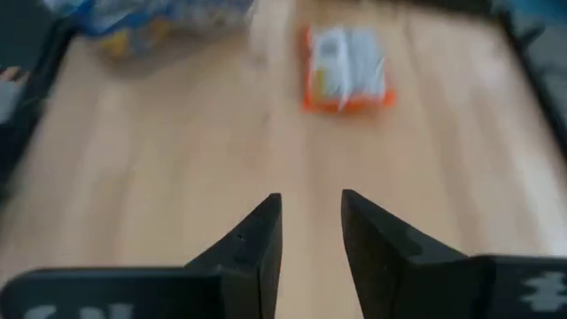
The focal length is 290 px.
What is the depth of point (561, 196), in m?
0.412
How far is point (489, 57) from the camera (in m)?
0.507
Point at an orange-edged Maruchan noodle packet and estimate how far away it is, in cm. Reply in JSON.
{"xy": [347, 87], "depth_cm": 36.4}
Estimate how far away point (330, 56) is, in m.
0.371
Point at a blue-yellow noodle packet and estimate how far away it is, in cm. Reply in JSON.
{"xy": [127, 26], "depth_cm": 30.1}
